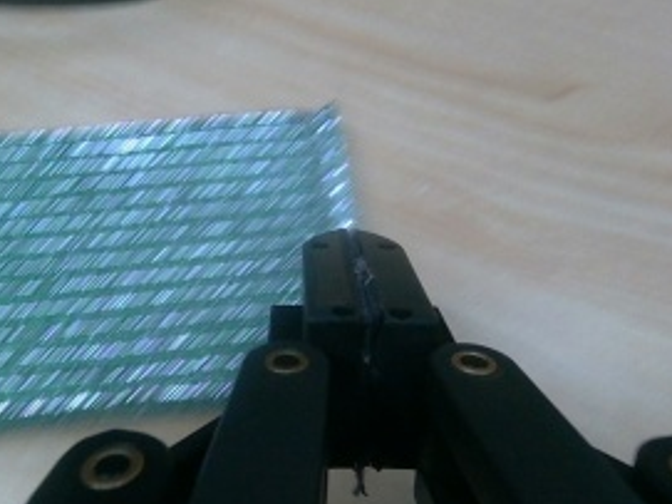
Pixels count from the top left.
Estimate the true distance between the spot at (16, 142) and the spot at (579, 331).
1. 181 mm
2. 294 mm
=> 1.
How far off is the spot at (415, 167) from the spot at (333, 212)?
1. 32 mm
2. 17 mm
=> 1.
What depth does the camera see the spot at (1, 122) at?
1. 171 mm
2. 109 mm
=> 1.
